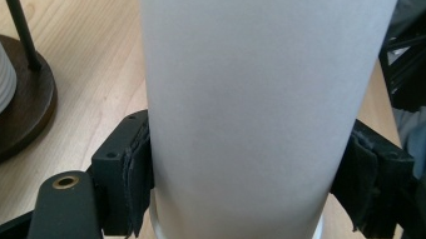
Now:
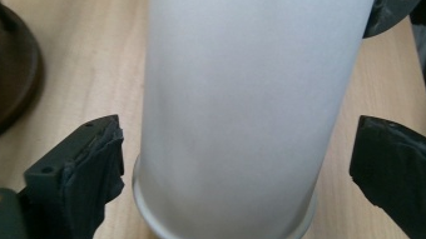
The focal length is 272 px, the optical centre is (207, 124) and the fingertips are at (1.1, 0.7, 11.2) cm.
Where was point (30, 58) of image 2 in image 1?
[46, 96]
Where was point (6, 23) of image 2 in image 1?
[32, 63]
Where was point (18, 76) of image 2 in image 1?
[31, 111]
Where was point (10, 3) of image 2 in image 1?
[39, 48]
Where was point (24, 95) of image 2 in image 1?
[33, 128]
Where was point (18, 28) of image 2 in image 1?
[41, 68]
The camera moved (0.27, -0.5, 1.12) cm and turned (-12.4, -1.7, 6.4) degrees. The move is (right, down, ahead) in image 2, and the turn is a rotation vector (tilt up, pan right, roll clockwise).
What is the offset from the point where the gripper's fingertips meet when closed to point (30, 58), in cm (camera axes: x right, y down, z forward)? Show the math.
Match in image 1: (46, 96)
Lens distortion: small
Without the rotation = (46, 96) rotated by (12.4, 1.7, -6.4) degrees = (45, 54)
Disparity in x = 45 − 30 = 15 px
Pixels from centre = 45 − 207 = -162 px
Depth = (focal length × move right − pixels from centre × move ahead) ÷ disparity = (272 × 0.27 − (-162) × 1.12) ÷ 15 = (73.44 − (-181.44)) ÷ 15 = 254.88 ÷ 15 = 17.0 cm
Right of the camera = (x − centre x) × depth ÷ focal length = (30 − 207) × 17.0 ÷ 272 = -11.1 cm
Down from the camera = (y − centre y) × depth ÷ focal length = (58 − 124) × 17.0 ÷ 272 = -4.1 cm
Offset = (right, down, depth) − fingertips = (-11.1, -4.1, 17.0) − (1.1, 0.7, 11.2) = (-12.2, -4.8, 5.8) cm
Between the fingers? no
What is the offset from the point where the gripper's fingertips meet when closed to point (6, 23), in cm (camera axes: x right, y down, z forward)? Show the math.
Match in image 1: (32, 63)
Lens distortion: small
Without the rotation = (32, 63) rotated by (12.4, 1.7, -6.4) degrees = (23, 20)
Disparity in x = 23 − 6 = 17 px
Pixels from centre = 23 − 207 = -184 px
Depth = (focal length × move right − pixels from centre × move ahead) ÷ disparity = (272 × 0.27 − (-184) × 1.12) ÷ 17 = (73.44 − (-206.08)) ÷ 17 = 279.52 ÷ 17 = 16.4 cm
Right of the camera ≈ -12.3 cm
Down from the camera ≈ -6.2 cm
Offset = (right, down, depth) − fingertips = (-12.3, -6.2, 16.4) − (1.1, 0.7, 11.2) = (-13.4, -6.9, 5.2) cm
Between the fingers? no
